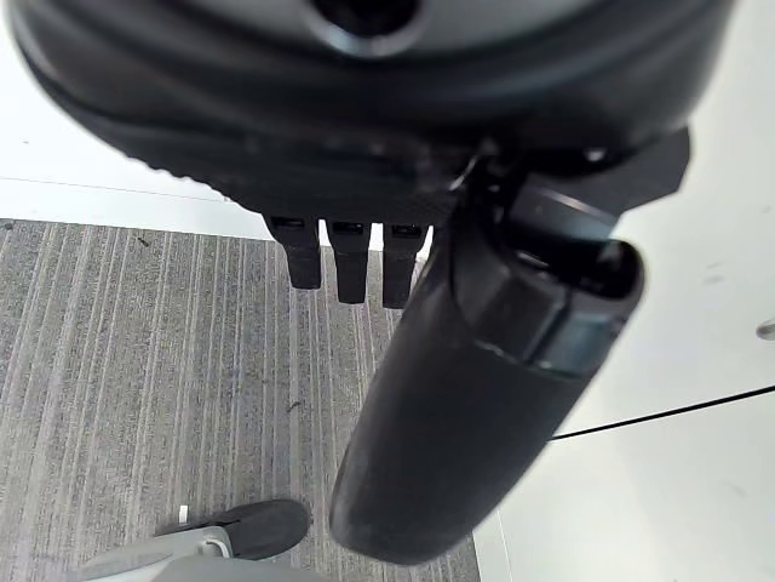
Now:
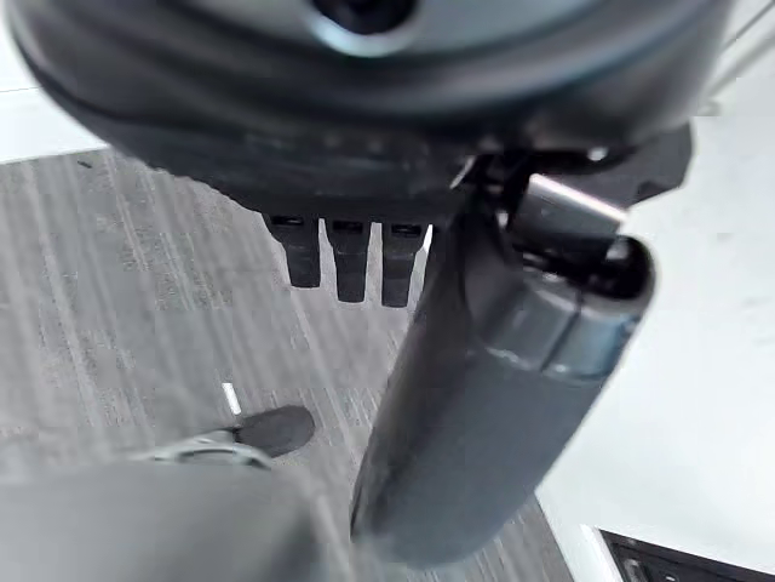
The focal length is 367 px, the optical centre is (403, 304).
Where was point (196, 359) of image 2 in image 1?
[165, 469]
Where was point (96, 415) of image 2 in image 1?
[39, 508]
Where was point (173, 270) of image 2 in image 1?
[182, 362]
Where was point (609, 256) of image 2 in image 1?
on the gripper
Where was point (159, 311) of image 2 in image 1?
[150, 403]
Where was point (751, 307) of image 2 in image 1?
out of view
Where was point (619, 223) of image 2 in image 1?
on the gripper
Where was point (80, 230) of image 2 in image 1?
[110, 302]
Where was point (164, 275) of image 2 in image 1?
[170, 365]
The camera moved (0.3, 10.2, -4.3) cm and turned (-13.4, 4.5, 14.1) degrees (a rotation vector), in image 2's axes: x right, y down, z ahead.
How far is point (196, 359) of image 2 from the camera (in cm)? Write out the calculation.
Match in image 1: (165, 469)
Lens distortion: small
With the camera's turn undone = (165, 469) rotated by (13.4, -4.5, -14.1) degrees = (183, 433)
Parallax in y = 433 - 359 = 74 px
Pixels from centre = 433 - 304 = 129 px
Depth = (focal length × move down - pixels from centre × move ahead) / parallax = (367 × 10.2 - 129 × (-4.3)) / 74 = (3743.4 - (-554.7)) / 74 = 4298.1 / 74 = 58.1 cm
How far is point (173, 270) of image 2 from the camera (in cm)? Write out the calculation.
Match in image 1: (182, 362)
Lens distortion: small
With the camera's turn undone = (182, 362) rotated by (13.4, -4.5, -14.1) degrees = (159, 334)
Parallax in y = 334 - 270 = 64 px
Pixels from centre = 334 - 304 = 30 px
Depth = (focal length × move down - pixels from centre × move ahead) / parallax = (367 × 10.2 - 30 × (-4.3)) / 64 = (3743.4 - (-129)) / 64 = 3872.4 / 64 = 60.5 cm
